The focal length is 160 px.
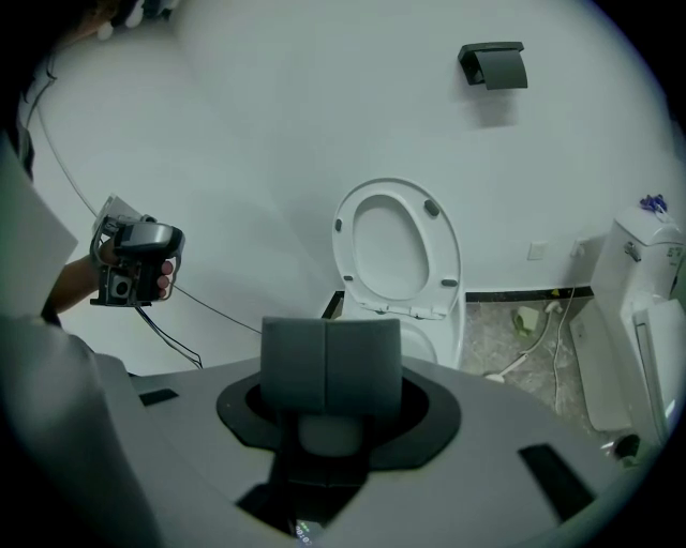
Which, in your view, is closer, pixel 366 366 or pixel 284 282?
pixel 366 366

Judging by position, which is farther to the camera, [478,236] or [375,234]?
[478,236]

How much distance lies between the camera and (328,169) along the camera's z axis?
0.624m

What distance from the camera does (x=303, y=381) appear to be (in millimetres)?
66

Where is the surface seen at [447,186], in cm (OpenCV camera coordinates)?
(39.2, -32.4, 50.3)

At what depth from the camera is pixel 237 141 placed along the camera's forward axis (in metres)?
0.594

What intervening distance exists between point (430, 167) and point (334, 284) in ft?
3.126

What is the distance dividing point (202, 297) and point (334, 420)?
2.464 ft

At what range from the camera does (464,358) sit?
634mm

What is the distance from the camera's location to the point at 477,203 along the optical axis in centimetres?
49.1

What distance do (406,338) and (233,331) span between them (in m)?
0.755

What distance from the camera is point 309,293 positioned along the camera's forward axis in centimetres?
105.6

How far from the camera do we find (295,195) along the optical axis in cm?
76.8

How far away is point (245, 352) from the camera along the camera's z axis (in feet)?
2.240

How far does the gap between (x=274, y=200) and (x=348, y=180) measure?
454 mm

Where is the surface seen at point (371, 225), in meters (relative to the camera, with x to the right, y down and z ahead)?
(0.081, -0.136, 0.449)

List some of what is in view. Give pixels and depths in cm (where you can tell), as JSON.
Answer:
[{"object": "black holder", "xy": [493, 63]}, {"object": "upright seat", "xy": [398, 253], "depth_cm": 45.3}]

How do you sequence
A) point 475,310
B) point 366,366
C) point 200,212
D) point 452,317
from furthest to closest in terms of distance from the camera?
point 475,310 > point 200,212 > point 452,317 > point 366,366
